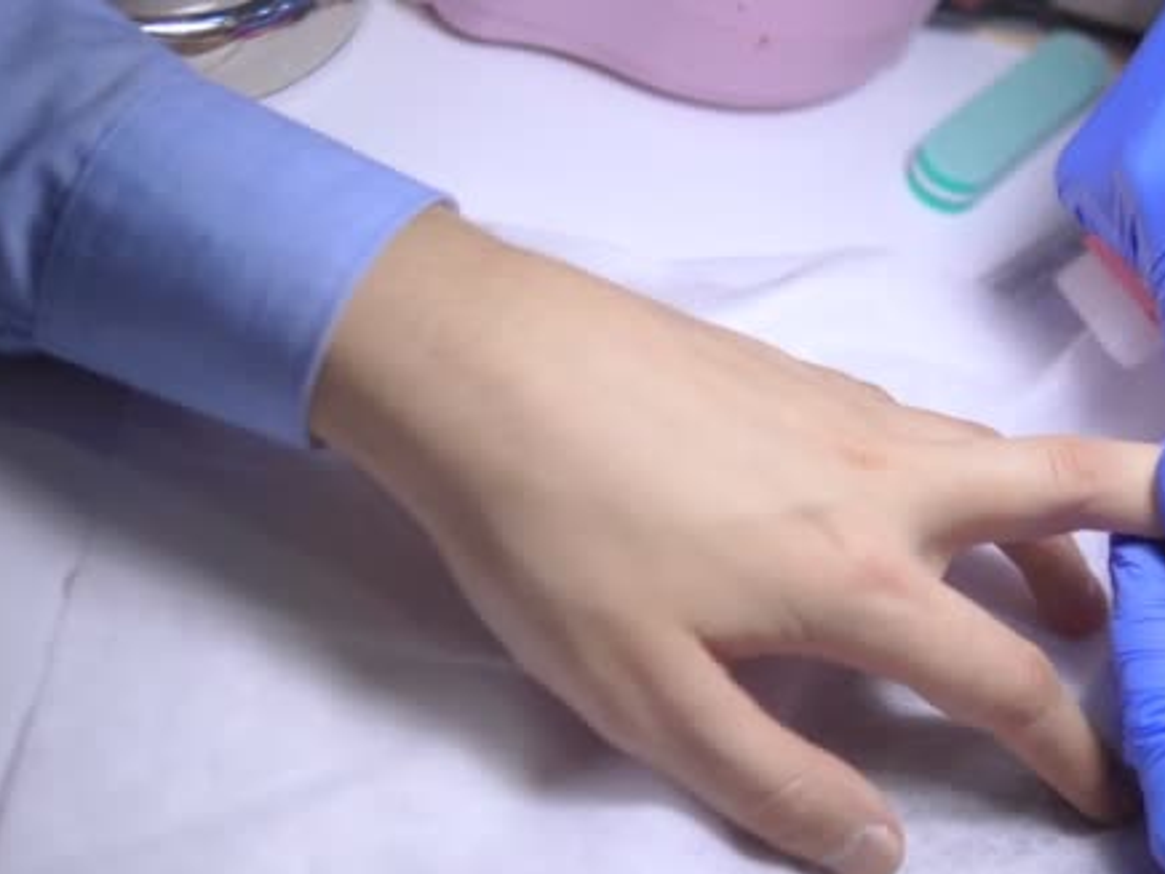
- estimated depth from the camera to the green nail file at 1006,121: 21.7 in.
